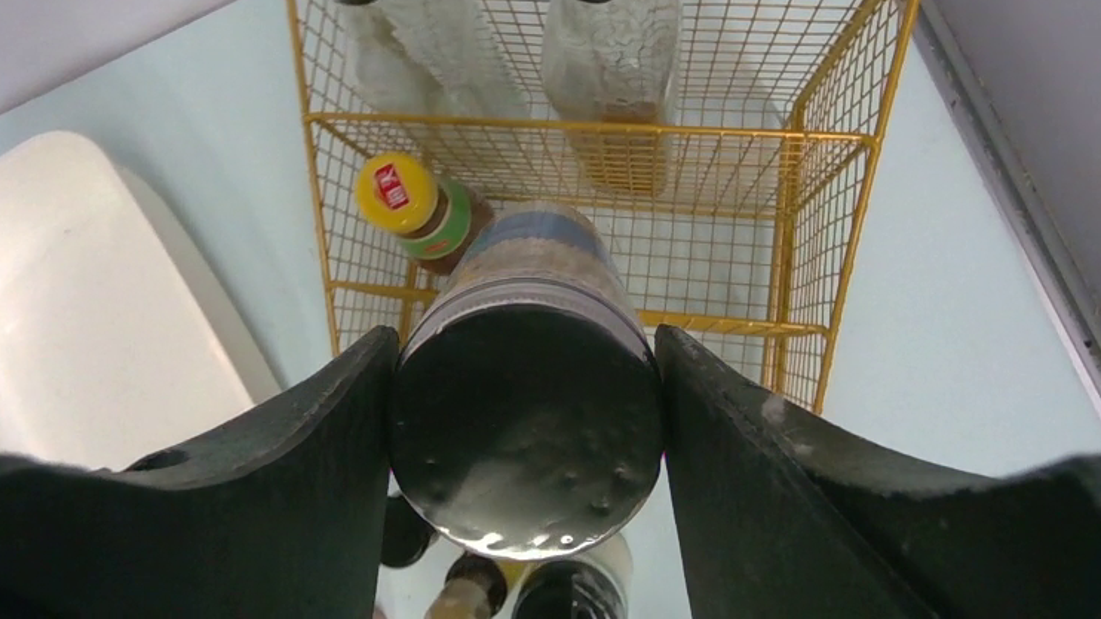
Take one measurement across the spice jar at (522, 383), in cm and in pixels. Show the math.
Actual size ≈ 4.8 cm
Endpoints: (393, 391), (657, 375)
Size in the image = √((657 − 393)² + (391 − 375)²) = 264 px
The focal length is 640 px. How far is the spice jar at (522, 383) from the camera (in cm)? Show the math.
Depth = focal length × actual size ÷ size in the image = 640 × 4.8 ÷ 264 = 11.6 cm
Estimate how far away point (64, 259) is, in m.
0.550
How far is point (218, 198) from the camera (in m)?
0.532
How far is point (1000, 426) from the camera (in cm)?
41.3
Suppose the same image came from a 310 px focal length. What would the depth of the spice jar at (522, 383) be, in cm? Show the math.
Depth = focal length × actual size ÷ size in the image = 310 × 4.8 ÷ 264 = 5.6 cm
